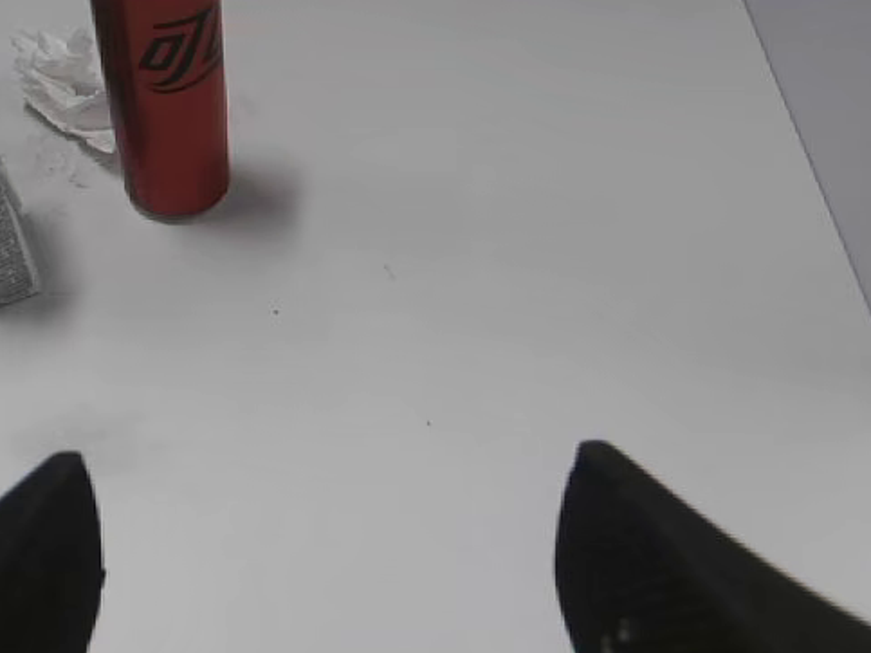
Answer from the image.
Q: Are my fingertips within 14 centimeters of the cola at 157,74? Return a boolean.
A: False
